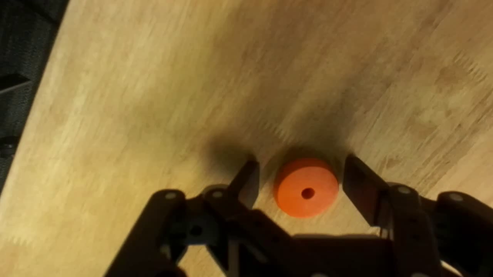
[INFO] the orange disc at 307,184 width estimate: 35 millimeters
